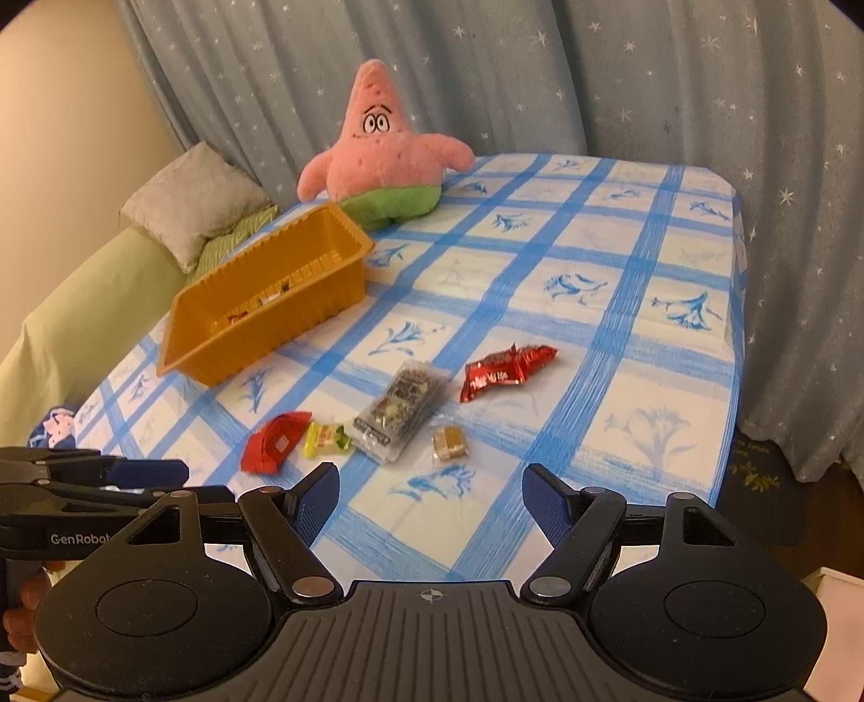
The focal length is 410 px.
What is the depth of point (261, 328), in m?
0.40
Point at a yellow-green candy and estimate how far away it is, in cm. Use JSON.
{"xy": [327, 438], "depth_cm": 30.3}
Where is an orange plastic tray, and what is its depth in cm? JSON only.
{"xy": [335, 295], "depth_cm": 41.8}
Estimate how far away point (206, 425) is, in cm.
37.8
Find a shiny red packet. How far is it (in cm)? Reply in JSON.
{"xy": [505, 373], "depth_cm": 29.6}
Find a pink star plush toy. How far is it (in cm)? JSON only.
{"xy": [381, 162], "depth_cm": 47.1}
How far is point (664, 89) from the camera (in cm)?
46.0
